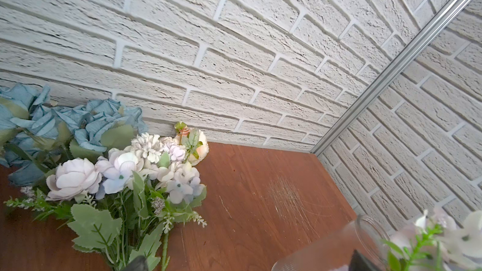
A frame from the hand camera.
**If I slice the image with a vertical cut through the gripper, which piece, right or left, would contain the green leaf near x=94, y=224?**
left

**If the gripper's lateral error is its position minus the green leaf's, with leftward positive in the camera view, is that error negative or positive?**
negative

